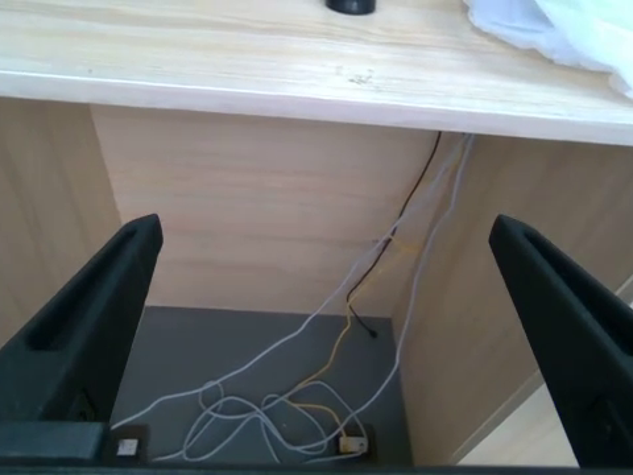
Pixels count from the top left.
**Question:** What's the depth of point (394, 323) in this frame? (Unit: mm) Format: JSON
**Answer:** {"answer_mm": 1258}

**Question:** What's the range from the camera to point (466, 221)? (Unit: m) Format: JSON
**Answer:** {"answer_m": 0.865}

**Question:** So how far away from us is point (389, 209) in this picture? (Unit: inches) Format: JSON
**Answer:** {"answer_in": 39.5}

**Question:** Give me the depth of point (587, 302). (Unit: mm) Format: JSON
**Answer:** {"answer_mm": 103}

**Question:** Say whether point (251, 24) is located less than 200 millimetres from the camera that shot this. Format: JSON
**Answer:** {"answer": false}

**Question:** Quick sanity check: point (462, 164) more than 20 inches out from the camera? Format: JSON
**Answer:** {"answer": true}

